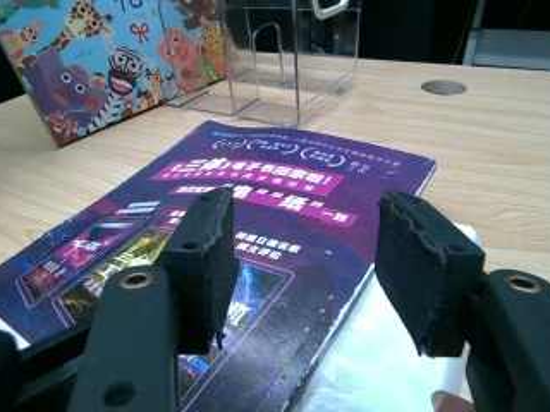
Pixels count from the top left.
Compare the depth of the spot at <238, 31> and the magazine at <256, 213>. Which is farther?
=> The spot at <238, 31>
Compute the depth of the spot at <284, 236> in camera coordinates. I need it in metres.
=> 0.178 meters
Is the spot at <466, 134> farther from the camera than the spot at <241, 254>, or is it the other way around?
=> The spot at <466, 134>
How far from the camera would you say the spot at <349, 265> is (metres)?
=> 0.159 meters
i need the depth for the spot at <220, 170>
I need it in metres.
=> 0.237 meters
Please report the distance between the lens and the spot at <78, 253>. I need it in metres.
=> 0.199 meters
